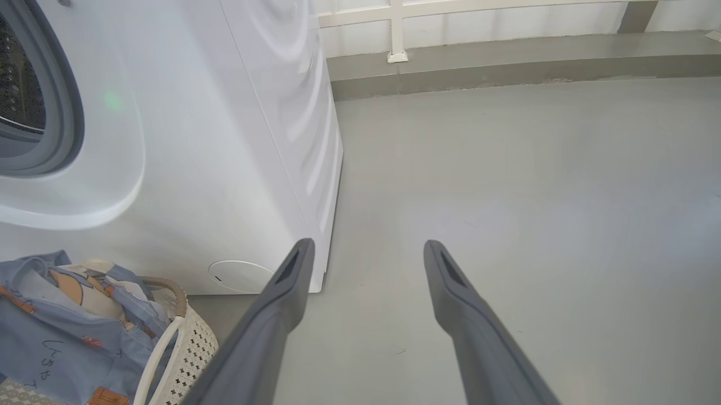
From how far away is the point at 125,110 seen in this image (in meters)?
0.231

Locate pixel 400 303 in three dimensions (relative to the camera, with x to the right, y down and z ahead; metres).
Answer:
(0.061, 0.160, 0.425)

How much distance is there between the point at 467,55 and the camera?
2.865 feet

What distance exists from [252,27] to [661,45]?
118.8 cm

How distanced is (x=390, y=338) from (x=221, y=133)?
0.342 metres

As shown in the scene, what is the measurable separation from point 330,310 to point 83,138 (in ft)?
1.216

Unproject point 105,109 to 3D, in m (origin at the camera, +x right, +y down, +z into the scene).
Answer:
(-0.227, -0.080, 0.233)

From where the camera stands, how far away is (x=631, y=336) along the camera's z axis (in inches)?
13.59

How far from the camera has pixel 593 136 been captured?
2.039 feet

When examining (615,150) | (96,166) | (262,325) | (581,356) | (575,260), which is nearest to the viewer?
(262,325)

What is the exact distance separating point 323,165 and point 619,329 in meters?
0.493

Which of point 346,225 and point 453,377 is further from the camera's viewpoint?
point 346,225

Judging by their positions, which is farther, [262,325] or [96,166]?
[96,166]

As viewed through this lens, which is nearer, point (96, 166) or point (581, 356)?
point (96, 166)

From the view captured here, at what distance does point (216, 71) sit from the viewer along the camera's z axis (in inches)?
7.77

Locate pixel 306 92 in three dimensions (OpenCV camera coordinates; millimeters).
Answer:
(-80, -157, 400)

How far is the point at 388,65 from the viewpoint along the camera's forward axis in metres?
0.883

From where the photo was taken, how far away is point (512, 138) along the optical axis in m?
0.658

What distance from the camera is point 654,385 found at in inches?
11.99

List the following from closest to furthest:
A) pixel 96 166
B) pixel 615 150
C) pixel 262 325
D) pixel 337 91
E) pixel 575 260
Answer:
1. pixel 262 325
2. pixel 96 166
3. pixel 575 260
4. pixel 615 150
5. pixel 337 91

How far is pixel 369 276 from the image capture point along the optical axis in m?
0.463

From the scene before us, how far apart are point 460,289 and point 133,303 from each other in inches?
14.57

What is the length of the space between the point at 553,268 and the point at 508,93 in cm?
57.5
